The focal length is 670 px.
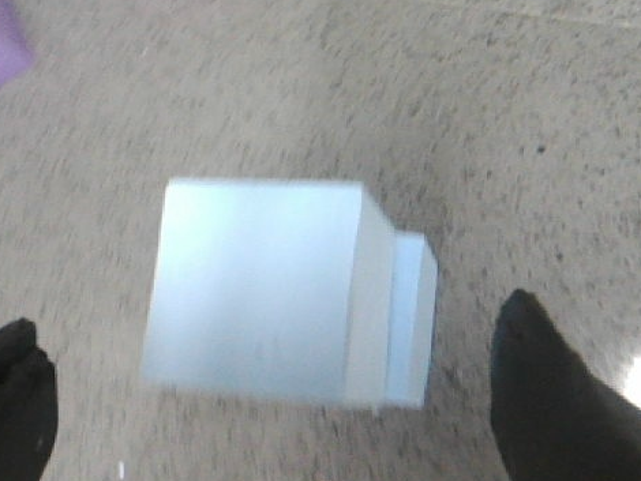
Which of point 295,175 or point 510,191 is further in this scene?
point 295,175

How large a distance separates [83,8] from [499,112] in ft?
0.779

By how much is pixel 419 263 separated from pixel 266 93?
14.2 centimetres

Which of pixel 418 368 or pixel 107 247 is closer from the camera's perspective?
pixel 418 368

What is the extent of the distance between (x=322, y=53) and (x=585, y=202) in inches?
5.46

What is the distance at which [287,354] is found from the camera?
17.4 cm

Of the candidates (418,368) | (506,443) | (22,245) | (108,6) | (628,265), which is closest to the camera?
(506,443)

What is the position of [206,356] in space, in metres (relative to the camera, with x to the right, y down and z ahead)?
(-0.030, 0.031, 0.178)

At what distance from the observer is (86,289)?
328 millimetres

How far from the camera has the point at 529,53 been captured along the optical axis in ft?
0.977

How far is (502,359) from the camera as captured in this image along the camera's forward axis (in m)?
0.104

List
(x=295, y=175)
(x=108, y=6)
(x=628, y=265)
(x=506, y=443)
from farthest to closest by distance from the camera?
(x=108, y=6), (x=295, y=175), (x=628, y=265), (x=506, y=443)

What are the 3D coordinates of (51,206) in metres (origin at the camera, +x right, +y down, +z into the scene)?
(-0.141, -0.018, 0.346)

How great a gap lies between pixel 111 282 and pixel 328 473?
0.138 m

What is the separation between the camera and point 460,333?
0.277 m

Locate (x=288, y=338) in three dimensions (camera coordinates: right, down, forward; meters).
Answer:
(-0.008, 0.026, 0.174)

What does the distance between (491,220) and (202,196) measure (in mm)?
142

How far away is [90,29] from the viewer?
36.7cm

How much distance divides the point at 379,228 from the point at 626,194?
5.02 inches

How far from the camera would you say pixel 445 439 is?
26.9 centimetres

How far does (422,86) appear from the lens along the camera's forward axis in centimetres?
30.7

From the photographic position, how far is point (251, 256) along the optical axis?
0.182 metres

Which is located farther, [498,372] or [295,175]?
[295,175]
